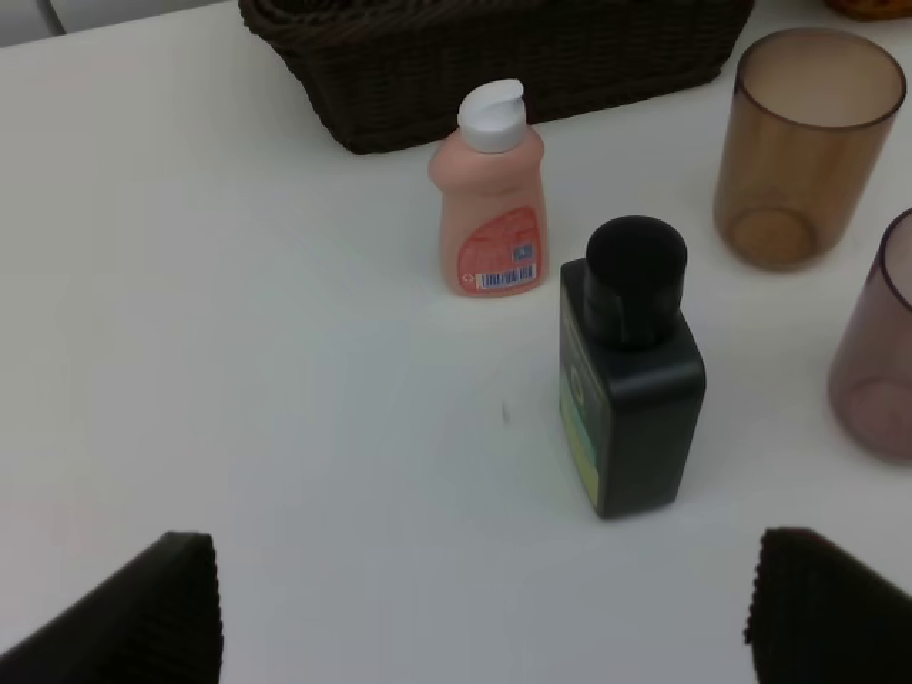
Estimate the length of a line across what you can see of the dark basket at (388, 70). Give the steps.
Physical size: about 24.9 cm
Edges: (298, 76), (713, 76)
Size in the image = 713 - 298 = 415 px
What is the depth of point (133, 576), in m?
0.10
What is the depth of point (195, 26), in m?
0.60
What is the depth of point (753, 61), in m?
0.40
